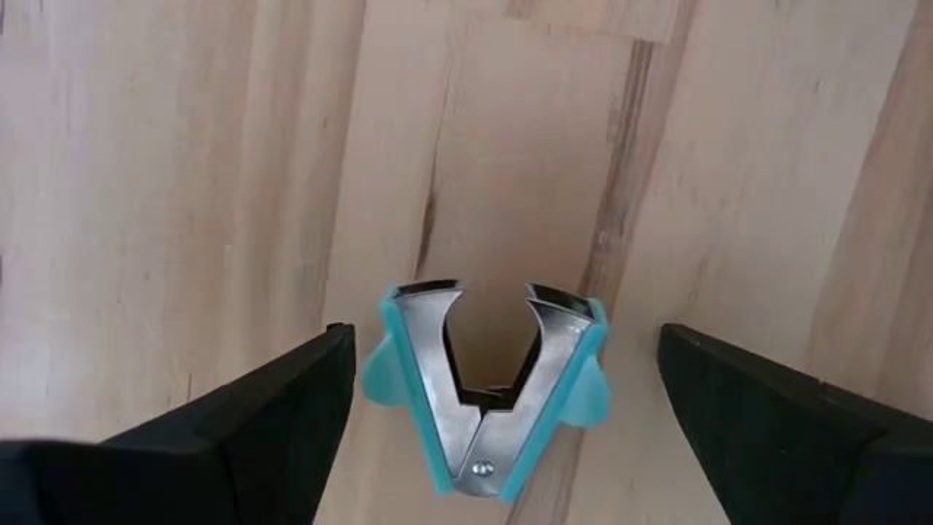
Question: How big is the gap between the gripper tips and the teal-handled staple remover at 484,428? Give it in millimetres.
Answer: 19mm away.

